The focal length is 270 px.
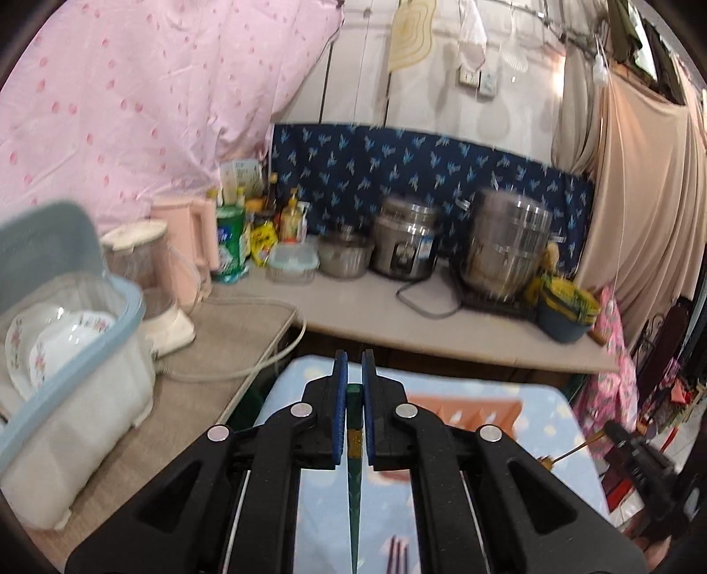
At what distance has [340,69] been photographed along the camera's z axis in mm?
931

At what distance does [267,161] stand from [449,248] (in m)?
0.889

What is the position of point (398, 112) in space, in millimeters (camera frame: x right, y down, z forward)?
(189, -749, 990)

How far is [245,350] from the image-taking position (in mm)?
475

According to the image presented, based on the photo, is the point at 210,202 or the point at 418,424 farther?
the point at 210,202

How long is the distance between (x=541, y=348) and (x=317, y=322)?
637 mm

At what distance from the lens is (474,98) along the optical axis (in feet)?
2.942

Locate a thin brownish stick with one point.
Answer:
(575,451)

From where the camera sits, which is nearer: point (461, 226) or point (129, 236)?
point (129, 236)

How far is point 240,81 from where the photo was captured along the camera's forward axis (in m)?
0.664

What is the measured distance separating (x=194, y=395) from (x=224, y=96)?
86.9 centimetres

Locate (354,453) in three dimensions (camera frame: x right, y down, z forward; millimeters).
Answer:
(0, 75, 106)

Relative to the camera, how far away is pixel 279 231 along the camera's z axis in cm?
97.4

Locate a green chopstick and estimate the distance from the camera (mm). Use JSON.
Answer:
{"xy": [355, 446], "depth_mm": 106}

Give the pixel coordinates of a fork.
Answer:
(398, 557)

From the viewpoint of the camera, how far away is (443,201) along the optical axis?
101.8 centimetres

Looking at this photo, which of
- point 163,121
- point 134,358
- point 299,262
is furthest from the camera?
point 299,262

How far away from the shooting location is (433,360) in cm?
65.2

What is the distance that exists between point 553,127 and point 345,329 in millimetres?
1307

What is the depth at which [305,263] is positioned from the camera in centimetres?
77.7
